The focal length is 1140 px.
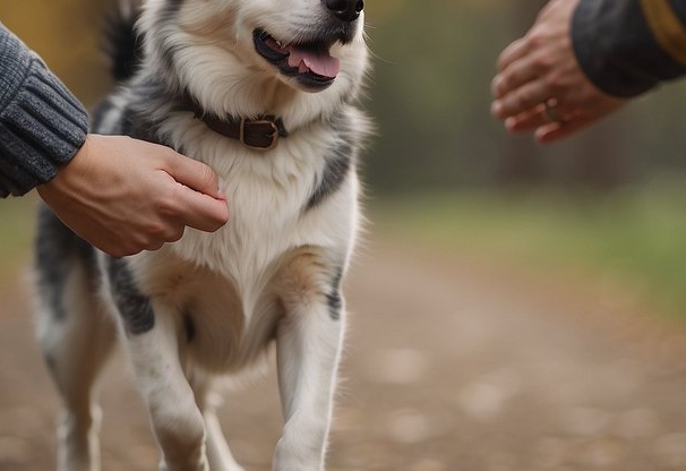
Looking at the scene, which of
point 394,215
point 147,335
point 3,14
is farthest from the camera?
point 394,215

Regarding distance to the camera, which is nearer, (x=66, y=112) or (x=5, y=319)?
(x=66, y=112)

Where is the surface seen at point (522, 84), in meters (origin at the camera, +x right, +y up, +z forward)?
(0.49, 0.42, 3.10)

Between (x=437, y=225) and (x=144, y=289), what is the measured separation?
45.6ft

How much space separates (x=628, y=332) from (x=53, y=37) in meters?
12.8

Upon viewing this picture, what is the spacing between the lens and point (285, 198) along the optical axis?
3009 mm

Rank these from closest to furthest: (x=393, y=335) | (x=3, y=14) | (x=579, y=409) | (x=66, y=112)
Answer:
(x=66, y=112) < (x=579, y=409) < (x=393, y=335) < (x=3, y=14)

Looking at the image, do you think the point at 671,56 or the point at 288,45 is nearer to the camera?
the point at 671,56

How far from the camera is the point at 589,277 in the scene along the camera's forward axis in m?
10.1

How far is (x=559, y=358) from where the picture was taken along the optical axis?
23.0ft

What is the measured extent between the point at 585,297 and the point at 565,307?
0.34 meters

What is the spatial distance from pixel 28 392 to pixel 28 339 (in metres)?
1.80

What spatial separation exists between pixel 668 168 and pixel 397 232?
19205 millimetres

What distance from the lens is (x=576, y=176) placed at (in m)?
13.8

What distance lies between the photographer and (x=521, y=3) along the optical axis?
1615cm

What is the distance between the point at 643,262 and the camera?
31.0 feet

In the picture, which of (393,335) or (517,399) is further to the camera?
(393,335)

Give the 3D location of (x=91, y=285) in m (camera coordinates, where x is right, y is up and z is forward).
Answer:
(-0.80, -0.16, 3.72)

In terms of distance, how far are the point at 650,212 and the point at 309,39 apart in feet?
27.6

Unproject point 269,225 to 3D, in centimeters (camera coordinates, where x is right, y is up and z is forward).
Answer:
(-19, 3, 297)

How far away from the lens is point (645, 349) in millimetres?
7265

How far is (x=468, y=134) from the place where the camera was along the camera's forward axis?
3362 centimetres

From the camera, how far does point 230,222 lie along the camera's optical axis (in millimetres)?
2950
